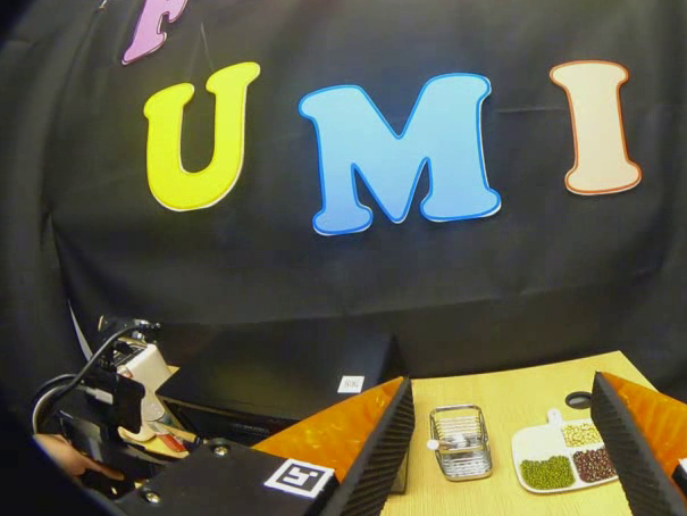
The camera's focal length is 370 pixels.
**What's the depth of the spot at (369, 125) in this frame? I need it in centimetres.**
Approx. 59.3 cm.

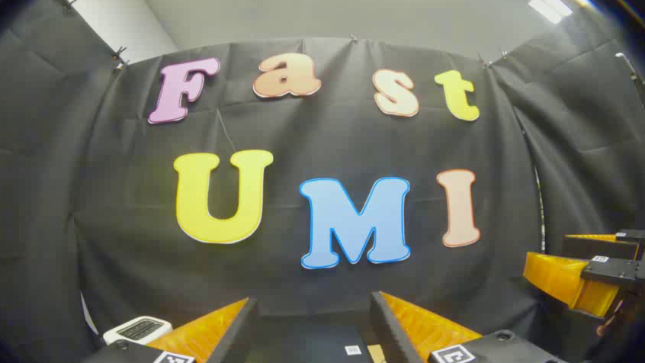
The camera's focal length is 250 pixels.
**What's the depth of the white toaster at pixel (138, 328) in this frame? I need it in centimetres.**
Approx. 42.6 cm.

